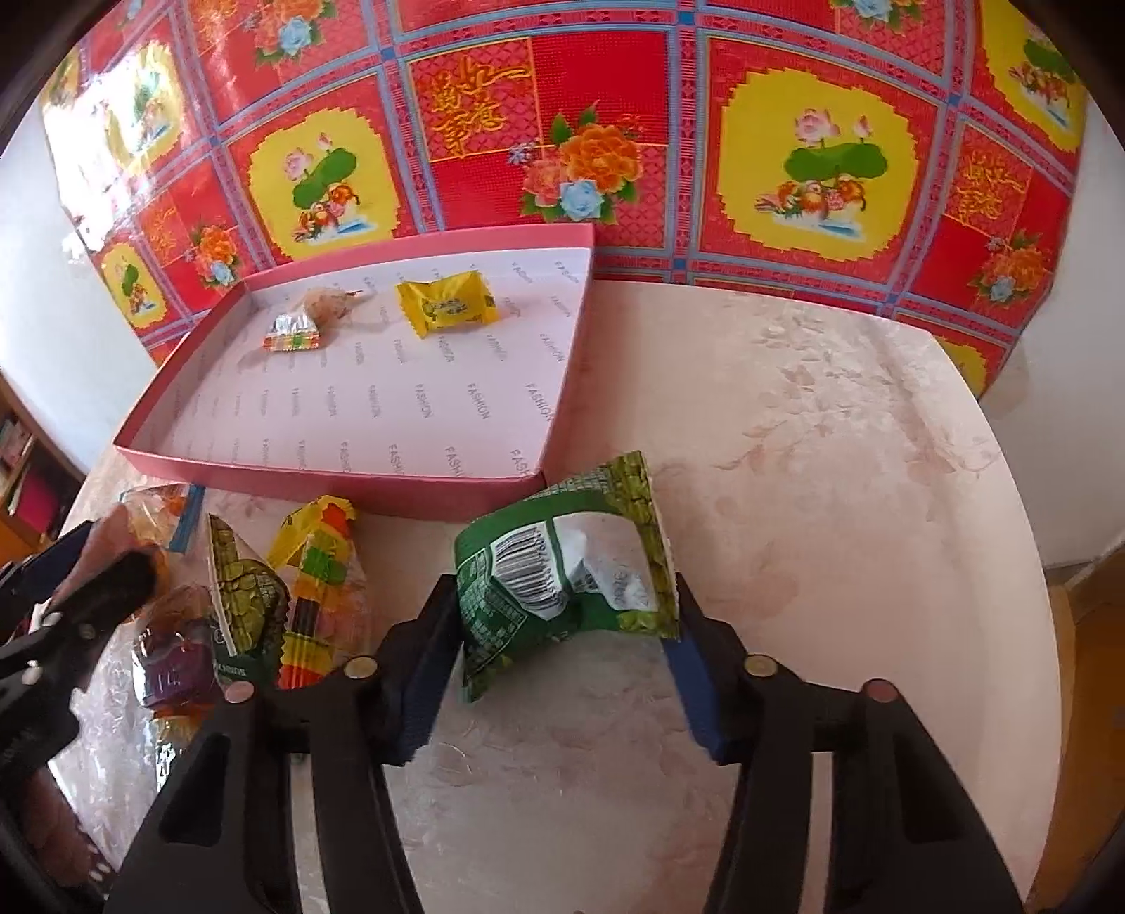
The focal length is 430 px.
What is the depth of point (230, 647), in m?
0.078
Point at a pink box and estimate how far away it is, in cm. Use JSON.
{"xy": [439, 427], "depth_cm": 17.1}
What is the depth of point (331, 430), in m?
0.177
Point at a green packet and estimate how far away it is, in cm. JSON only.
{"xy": [576, 557], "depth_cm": 9.3}
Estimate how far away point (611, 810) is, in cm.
8.9
